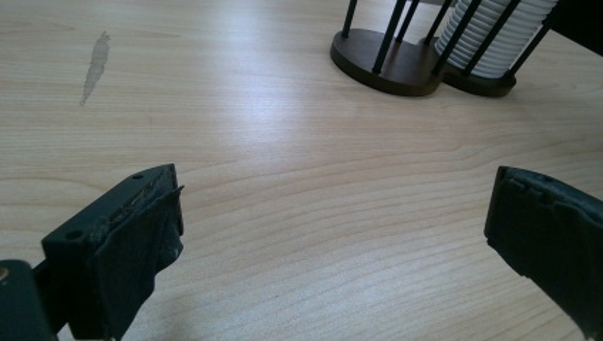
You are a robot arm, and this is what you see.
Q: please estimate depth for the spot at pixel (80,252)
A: It's about 5.2 cm away.
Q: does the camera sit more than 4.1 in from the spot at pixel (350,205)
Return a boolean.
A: True
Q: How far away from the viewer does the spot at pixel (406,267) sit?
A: It's roughly 14.3 cm from the lens.
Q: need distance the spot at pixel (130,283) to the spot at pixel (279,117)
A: Approximately 15.3 cm.
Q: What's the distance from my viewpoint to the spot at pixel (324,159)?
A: It's about 18.4 cm away.
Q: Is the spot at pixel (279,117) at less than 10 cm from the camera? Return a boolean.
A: False
